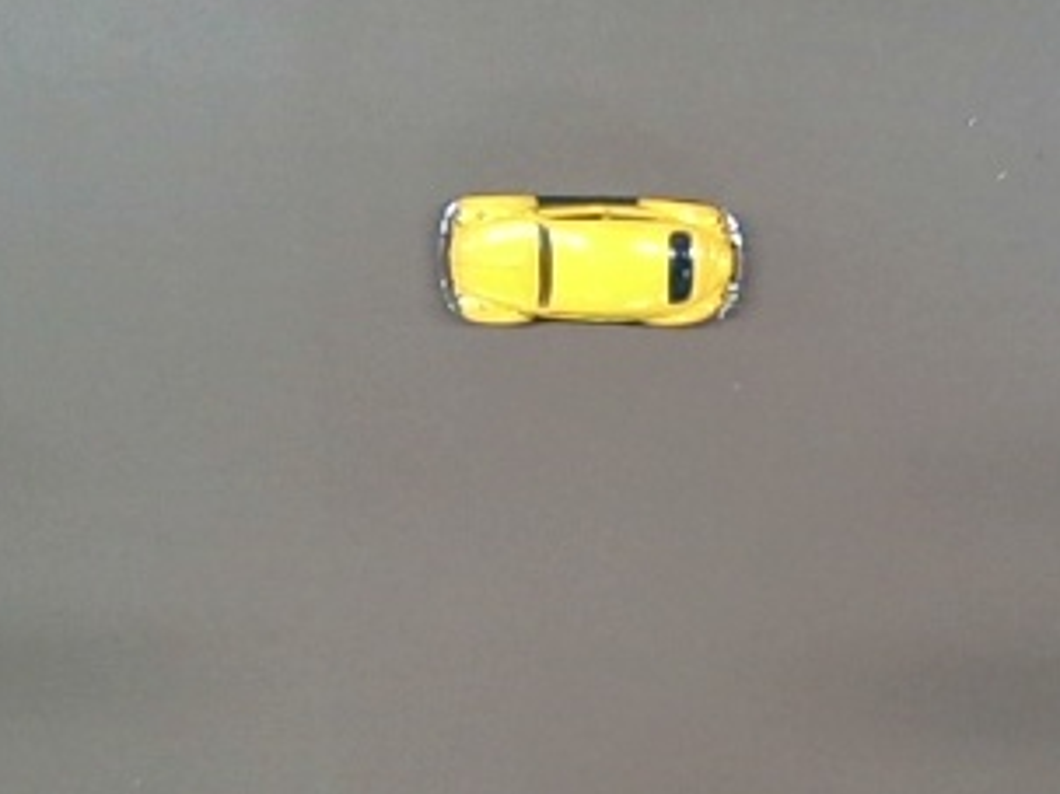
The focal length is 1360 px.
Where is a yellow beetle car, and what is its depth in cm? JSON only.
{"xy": [523, 257], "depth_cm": 49.3}
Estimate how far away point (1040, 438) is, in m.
0.54
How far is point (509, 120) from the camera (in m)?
0.51
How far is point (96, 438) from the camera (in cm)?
54.1
